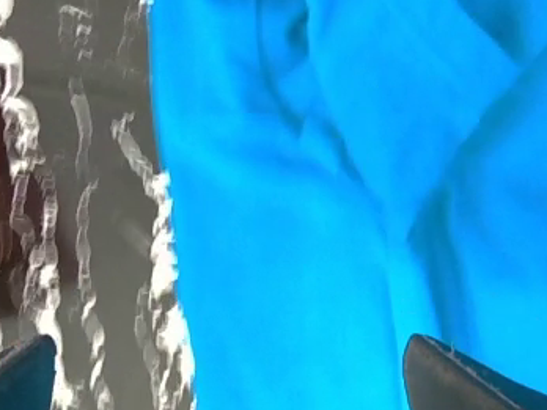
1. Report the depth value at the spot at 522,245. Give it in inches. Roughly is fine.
10
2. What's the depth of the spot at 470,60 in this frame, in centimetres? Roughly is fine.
26
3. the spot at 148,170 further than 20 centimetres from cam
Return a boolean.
true
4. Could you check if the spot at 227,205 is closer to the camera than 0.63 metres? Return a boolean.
true
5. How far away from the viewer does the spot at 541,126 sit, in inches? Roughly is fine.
10
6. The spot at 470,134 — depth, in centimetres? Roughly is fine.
26
